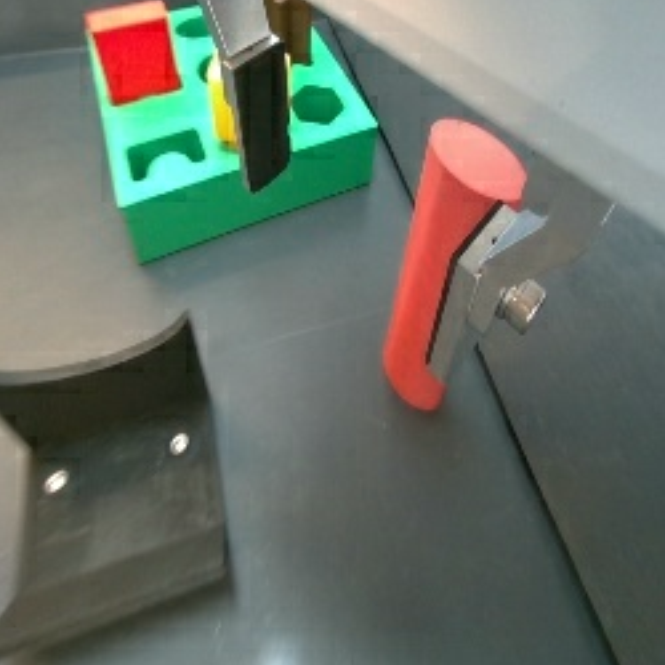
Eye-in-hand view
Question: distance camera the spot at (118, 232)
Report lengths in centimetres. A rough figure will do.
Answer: 37 cm

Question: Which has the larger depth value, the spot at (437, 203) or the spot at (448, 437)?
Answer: The spot at (448, 437)

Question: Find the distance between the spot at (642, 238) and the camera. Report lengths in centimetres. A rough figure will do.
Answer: 26 cm

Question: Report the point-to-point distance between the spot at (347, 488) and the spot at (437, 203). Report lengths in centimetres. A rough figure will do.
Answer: 15 cm

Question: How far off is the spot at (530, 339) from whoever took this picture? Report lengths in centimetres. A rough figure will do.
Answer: 30 cm

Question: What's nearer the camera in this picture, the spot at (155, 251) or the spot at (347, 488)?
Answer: The spot at (347, 488)

